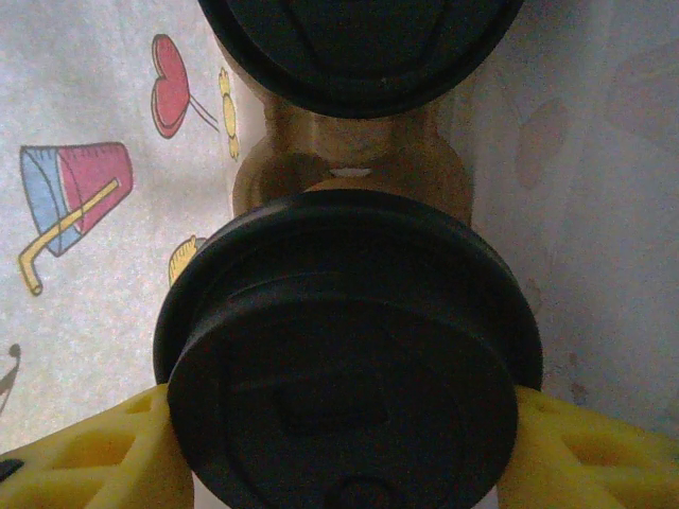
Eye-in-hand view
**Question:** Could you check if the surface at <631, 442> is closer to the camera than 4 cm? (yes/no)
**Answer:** no

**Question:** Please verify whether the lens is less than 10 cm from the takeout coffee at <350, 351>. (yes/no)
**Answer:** yes

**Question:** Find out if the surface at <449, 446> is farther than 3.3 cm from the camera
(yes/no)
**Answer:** yes

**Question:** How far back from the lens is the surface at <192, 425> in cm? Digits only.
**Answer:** 7.7

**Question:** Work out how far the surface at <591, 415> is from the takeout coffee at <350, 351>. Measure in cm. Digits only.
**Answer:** 4.5

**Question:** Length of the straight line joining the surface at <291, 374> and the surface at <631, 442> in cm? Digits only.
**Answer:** 5.6

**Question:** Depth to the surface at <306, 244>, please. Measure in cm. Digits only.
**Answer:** 8.0

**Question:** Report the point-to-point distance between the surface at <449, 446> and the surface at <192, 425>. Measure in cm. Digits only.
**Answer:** 4.8

